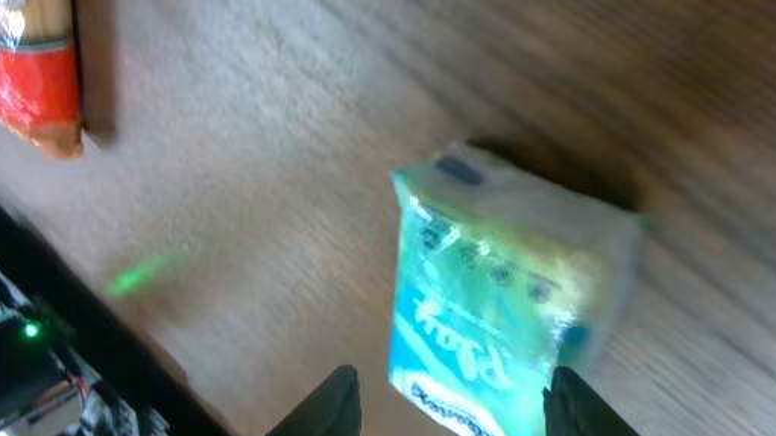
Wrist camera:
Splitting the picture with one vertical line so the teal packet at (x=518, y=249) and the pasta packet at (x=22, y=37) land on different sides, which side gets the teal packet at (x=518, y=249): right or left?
right
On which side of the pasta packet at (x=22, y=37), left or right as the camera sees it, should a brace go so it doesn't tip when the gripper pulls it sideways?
right
